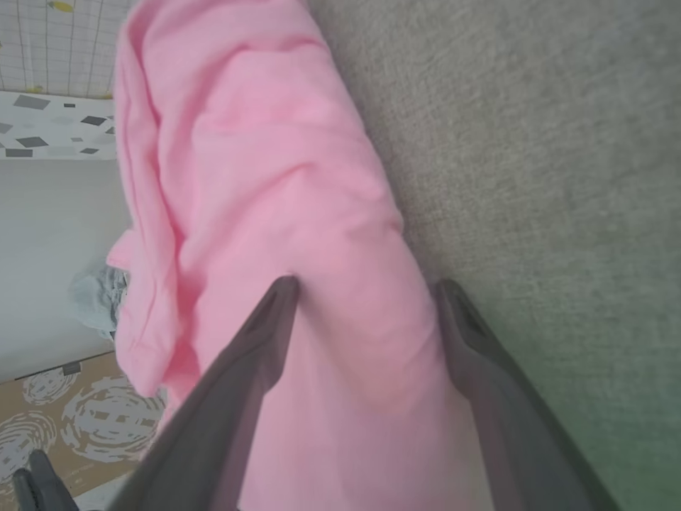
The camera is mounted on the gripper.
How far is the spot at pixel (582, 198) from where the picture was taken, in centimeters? 8.1 cm
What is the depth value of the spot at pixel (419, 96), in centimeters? 11.0 cm
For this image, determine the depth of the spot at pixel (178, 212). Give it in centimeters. 13.8 cm
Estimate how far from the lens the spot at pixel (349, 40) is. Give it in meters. 0.128 m
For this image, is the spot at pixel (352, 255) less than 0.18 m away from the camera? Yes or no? yes
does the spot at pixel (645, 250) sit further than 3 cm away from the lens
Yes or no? yes
